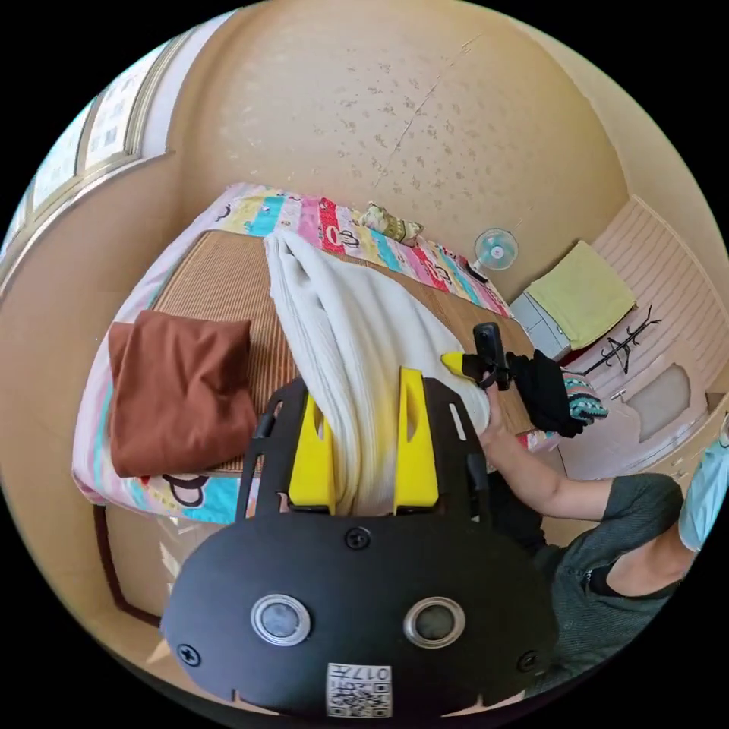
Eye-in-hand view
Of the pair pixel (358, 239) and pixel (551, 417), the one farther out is pixel (358, 239).
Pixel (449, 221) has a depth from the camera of 144.9 centimeters.
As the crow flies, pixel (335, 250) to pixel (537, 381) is 112.9 centimeters.
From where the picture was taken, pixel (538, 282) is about 197.0 centimeters away.
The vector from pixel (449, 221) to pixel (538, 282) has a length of 146.1 centimeters.
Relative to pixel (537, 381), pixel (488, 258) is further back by 61.7 centimeters.
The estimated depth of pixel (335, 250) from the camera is 86.1 centimeters.
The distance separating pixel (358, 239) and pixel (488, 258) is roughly 115.8 centimeters.
